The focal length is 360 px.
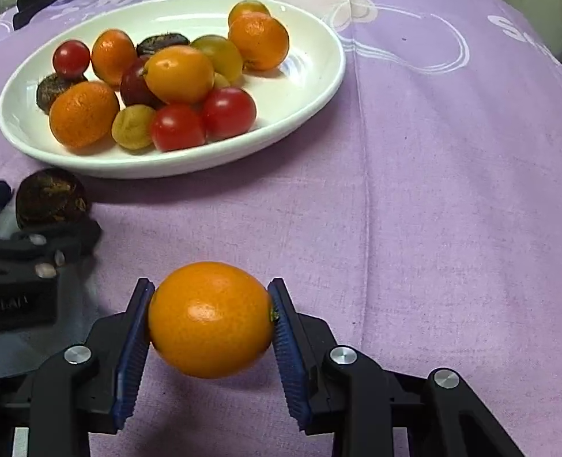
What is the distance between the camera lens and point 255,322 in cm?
9.8

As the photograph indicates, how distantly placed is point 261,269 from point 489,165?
15.5 centimetres

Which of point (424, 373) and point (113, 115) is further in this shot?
point (113, 115)

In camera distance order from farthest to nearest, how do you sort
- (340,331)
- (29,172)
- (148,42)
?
(148,42)
(29,172)
(340,331)

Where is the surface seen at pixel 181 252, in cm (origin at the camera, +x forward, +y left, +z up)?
(16.0, 4.5, -1.1)

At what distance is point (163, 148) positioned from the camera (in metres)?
0.17

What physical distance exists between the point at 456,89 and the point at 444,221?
0.13 m

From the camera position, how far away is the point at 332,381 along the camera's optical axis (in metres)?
0.08

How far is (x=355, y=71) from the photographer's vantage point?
9.60 inches

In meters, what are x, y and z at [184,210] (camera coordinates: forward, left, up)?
(0.174, 0.049, 0.009)

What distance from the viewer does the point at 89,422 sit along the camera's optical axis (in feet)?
0.20

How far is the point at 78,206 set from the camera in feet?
0.52

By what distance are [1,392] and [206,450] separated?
0.250ft

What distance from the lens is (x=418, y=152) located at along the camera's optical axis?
0.20 metres

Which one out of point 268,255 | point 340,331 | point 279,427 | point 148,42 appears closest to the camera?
point 279,427

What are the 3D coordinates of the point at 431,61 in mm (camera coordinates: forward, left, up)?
(261, -135, 136)

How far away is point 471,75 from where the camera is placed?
25.1 centimetres

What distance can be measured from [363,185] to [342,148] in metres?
0.03

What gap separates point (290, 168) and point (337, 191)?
3.0 centimetres

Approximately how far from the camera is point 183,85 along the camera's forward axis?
16.7 cm

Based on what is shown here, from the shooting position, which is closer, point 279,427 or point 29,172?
point 279,427

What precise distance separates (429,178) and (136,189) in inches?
6.37

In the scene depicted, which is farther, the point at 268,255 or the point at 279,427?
the point at 268,255
